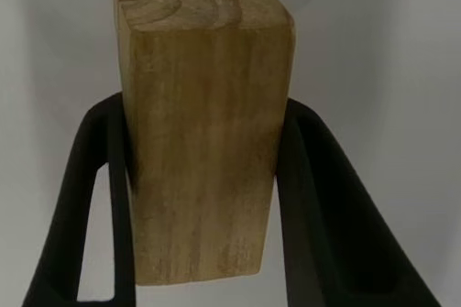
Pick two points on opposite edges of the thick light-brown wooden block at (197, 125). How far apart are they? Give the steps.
Physical size ≈ 2.8 cm
Endpoints: (129, 131), (283, 119)
Size in pixels = √((283 − 129)² + (131 − 119)²) = 154 px
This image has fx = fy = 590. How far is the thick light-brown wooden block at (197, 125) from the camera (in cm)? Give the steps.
Depth = focal length × physical size / size in pixels = 590 × 2.8 / 154 = 10.7 cm
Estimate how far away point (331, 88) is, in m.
0.145
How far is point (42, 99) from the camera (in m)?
0.146
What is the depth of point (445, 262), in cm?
17.2
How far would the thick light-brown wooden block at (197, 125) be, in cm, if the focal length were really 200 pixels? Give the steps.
Depth = focal length × physical size / size in pixels = 200 × 2.8 / 154 = 3.6 cm
